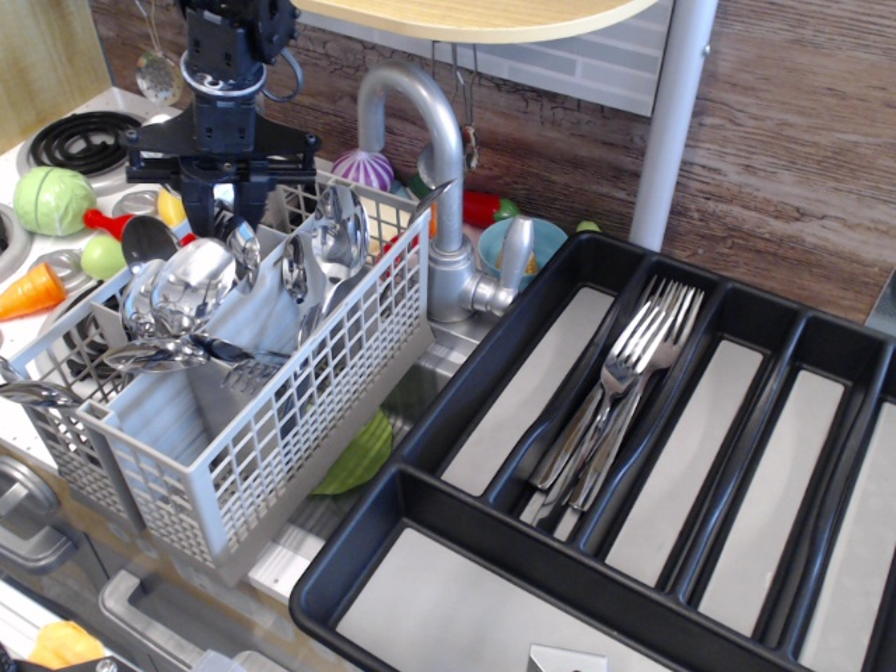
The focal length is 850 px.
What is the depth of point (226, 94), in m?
0.41
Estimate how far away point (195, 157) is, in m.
0.45
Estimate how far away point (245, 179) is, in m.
0.46
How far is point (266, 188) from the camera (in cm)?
46.6
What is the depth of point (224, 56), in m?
0.40
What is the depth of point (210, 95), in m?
0.41
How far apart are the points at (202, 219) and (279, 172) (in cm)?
5.0
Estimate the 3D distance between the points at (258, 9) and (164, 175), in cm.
12.2
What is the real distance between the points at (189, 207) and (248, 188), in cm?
3.4
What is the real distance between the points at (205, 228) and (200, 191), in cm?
3.1
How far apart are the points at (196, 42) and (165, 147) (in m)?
0.06
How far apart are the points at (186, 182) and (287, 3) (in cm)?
11.0
